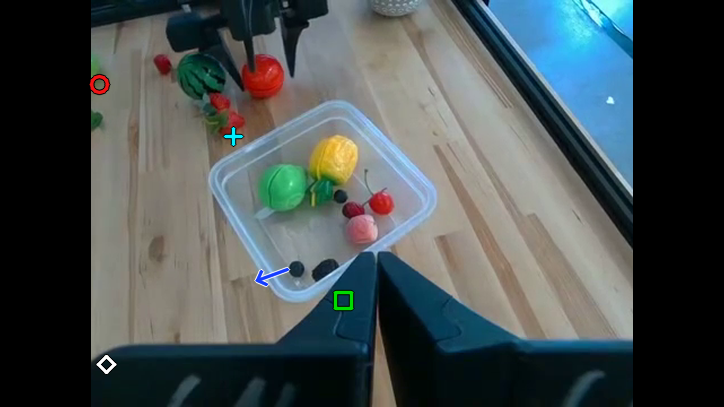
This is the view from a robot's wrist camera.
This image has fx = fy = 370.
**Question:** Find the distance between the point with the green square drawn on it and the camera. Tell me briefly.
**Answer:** 7.5 cm from the camera.

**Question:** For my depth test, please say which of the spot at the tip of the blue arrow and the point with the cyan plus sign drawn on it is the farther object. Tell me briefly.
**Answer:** The farther one is the point with the cyan plus sign drawn on it.

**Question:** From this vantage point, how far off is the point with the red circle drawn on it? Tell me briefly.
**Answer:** Around 50.0 cm.

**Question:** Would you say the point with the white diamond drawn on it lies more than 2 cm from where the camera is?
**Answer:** Yes.

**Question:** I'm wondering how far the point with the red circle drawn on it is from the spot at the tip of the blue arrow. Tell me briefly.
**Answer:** Around 38.7 cm, point to point.

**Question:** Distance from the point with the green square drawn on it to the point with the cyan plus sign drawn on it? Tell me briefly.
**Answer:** Straight line: 42.4 cm.

